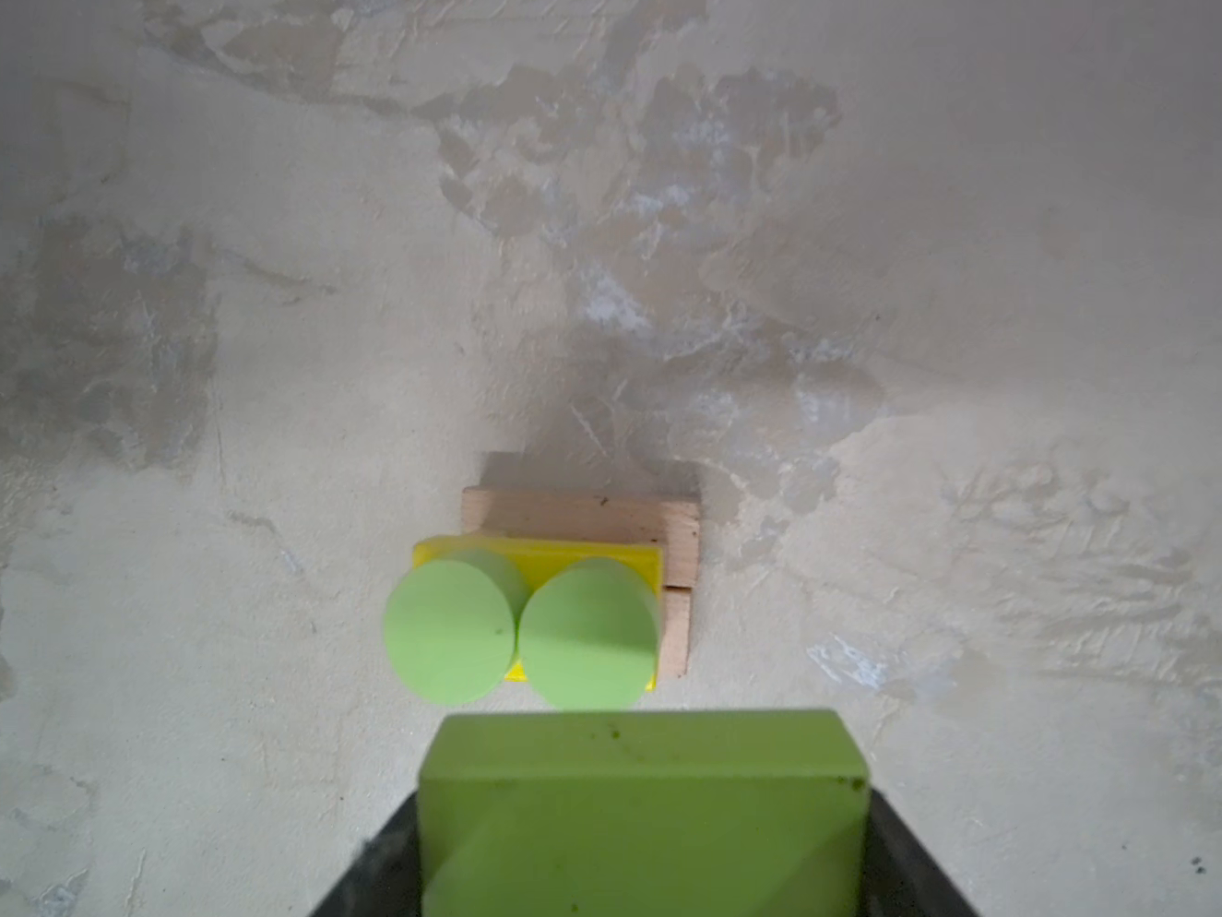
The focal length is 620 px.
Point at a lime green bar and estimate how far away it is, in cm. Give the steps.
Pixel: (630, 839)
Edge pixels: (421, 846), (862, 835)
Apparent span = sqrt((862 - 421)^2 + (846 - 835)^2) = 441 px
Actual span ≈ 5.9 cm
Distance from the camera = focal length * actual span / apparent span = 620 * 5.9 / 441 = 8.3 cm
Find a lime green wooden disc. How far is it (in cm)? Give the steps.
Pixel: (452, 613)
Edge pixels: (436, 702), (466, 551)
Apparent span = sqrt((466 - 436)^2 + (702 - 551)^2) = 154 px
Actual span ≈ 3.1 cm
Distance from the camera = focal length * actual span / apparent span = 620 * 3.1 / 154 = 12.5 cm
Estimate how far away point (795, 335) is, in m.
0.197
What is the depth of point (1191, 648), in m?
0.189
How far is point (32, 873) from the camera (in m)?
0.238
